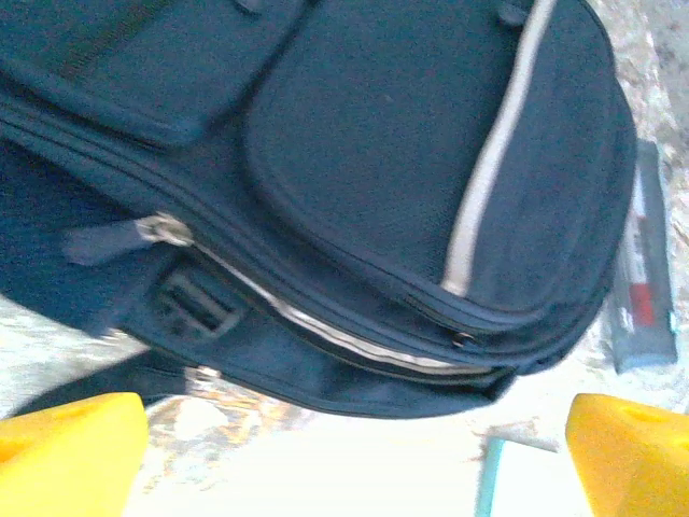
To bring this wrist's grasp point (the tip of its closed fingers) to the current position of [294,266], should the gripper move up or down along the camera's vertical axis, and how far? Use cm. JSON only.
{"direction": "up", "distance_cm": 3.2}

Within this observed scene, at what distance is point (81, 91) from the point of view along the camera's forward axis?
13.6 centimetres

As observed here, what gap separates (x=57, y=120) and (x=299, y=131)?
81mm

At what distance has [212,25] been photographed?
0.164m

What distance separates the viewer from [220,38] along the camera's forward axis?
16.3 centimetres

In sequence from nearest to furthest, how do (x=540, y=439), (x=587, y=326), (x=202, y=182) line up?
1. (x=202, y=182)
2. (x=587, y=326)
3. (x=540, y=439)

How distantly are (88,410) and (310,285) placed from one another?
91 mm

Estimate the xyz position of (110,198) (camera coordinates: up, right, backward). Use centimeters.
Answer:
(2.2, -8.6, -15.6)

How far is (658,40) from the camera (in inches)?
20.05

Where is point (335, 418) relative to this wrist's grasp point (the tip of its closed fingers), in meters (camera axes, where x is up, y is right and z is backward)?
(-0.058, -0.006, -0.150)

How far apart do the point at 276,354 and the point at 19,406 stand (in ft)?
0.347

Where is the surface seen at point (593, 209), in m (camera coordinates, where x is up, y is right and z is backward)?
(0.025, 0.128, -0.213)

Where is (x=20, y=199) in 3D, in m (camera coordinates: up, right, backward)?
(0.021, -0.117, -0.153)

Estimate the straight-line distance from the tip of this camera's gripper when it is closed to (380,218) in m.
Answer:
0.089

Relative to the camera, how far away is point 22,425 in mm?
75

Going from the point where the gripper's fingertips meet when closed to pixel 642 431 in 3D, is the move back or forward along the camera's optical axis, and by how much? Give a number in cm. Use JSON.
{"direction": "back", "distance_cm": 2.2}

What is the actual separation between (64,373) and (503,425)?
28.0 cm

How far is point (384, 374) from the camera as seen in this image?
0.185 metres

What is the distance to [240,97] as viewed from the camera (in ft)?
0.533

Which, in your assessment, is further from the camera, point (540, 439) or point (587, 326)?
point (540, 439)

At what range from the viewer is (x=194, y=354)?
0.576ft

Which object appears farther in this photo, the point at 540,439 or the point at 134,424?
the point at 540,439

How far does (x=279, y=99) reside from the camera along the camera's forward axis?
6.52 inches

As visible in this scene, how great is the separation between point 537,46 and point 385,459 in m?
0.253

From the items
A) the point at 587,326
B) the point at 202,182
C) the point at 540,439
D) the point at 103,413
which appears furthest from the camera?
the point at 540,439

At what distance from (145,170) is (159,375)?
0.098 metres

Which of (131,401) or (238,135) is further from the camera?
(238,135)
